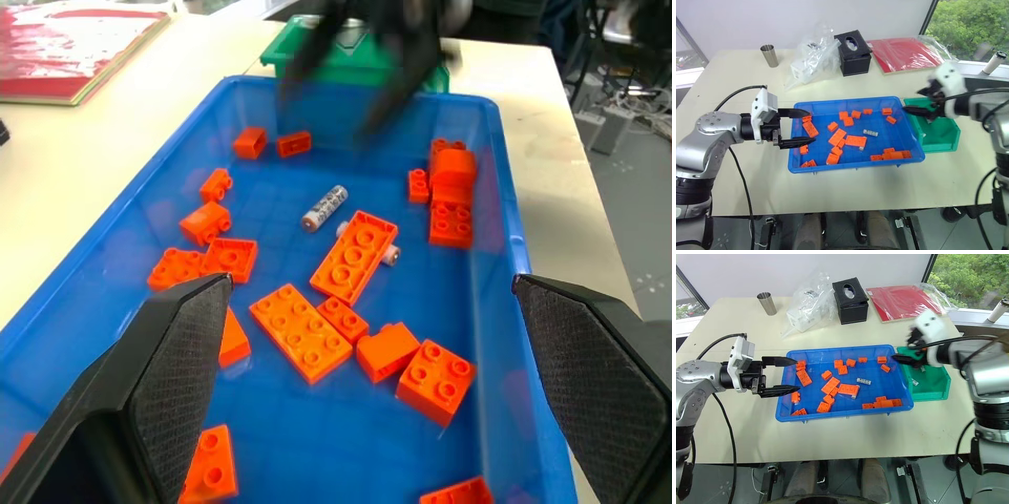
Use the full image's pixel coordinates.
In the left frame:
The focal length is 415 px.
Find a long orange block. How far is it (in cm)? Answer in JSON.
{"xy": [354, 255], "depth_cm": 26.9}
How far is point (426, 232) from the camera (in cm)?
30.4
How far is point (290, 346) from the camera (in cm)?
22.6
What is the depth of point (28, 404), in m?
0.183
